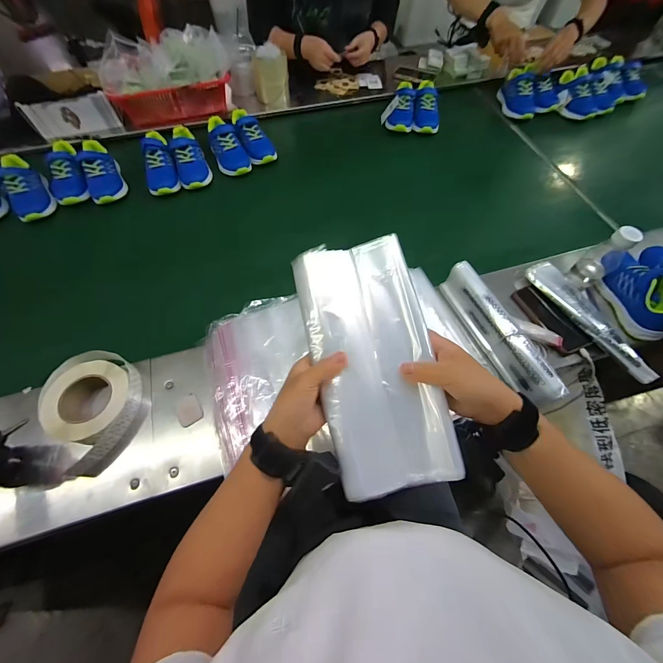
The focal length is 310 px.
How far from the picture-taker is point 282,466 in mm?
328

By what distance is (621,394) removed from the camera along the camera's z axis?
1211 mm

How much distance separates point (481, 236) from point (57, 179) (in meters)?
1.267

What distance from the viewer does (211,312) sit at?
754 mm

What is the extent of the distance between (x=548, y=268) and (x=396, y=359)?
532mm

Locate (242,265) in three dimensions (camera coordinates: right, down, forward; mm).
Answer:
(-238, -176, 820)

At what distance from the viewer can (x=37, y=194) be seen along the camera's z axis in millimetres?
777

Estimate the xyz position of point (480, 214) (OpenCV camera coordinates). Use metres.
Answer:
(0.526, -0.414, 1.080)

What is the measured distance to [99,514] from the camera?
0.449 m

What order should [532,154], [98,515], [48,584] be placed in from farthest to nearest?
[532,154], [48,584], [98,515]

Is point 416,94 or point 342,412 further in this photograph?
point 416,94

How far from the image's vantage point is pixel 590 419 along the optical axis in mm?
638

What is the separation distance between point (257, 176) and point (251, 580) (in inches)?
36.52

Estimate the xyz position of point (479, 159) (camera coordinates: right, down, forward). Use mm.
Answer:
(508, -587, 1049)

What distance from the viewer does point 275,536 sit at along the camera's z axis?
0.496 m

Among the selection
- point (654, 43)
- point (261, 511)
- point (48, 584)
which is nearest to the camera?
point (261, 511)

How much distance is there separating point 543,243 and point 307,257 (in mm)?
882

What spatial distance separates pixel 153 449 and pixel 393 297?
1.506ft

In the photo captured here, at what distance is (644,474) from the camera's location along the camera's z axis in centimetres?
111.3

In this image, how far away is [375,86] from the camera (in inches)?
42.46

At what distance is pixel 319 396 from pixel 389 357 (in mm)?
92

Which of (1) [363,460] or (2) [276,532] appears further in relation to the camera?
(2) [276,532]

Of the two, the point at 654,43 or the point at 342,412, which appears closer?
the point at 342,412
